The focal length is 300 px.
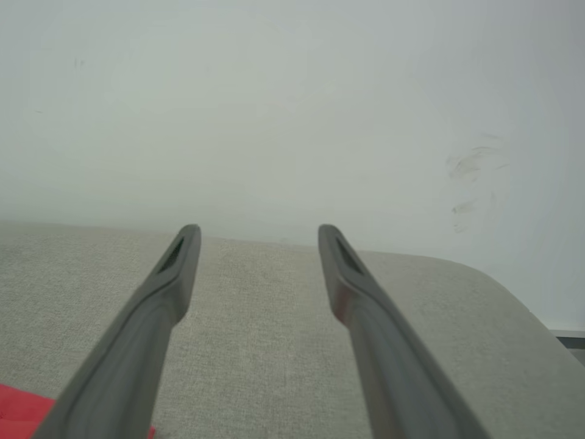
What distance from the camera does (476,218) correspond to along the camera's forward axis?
25.90 inches

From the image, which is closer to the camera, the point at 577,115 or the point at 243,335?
the point at 243,335

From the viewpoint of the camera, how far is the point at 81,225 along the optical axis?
637 mm

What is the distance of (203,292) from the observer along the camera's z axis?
1.109 feet

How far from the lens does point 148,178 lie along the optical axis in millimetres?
595

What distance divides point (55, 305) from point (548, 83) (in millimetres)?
811

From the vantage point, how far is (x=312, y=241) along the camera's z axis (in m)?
0.670

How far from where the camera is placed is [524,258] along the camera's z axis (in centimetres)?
70.2

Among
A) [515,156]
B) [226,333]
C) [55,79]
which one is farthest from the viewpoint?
[515,156]

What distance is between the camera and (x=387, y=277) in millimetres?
428

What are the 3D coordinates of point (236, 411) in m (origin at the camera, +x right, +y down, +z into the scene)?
(-0.043, 0.147, 0.224)

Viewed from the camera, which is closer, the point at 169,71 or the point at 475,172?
the point at 169,71

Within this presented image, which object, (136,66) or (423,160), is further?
(423,160)

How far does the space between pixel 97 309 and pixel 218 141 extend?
378mm

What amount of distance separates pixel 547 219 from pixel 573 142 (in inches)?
6.15

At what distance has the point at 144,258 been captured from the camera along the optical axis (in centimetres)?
39.0

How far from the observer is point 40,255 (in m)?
0.361

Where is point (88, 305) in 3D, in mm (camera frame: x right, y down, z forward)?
(-217, 92, 293)

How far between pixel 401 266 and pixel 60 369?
42.7cm

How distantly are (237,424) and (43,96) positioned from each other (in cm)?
66.6

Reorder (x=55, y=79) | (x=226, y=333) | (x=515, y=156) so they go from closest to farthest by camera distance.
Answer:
1. (x=226, y=333)
2. (x=55, y=79)
3. (x=515, y=156)

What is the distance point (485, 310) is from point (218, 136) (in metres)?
0.497

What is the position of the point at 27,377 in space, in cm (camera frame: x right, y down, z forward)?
(-21.6, 13.0, 21.5)
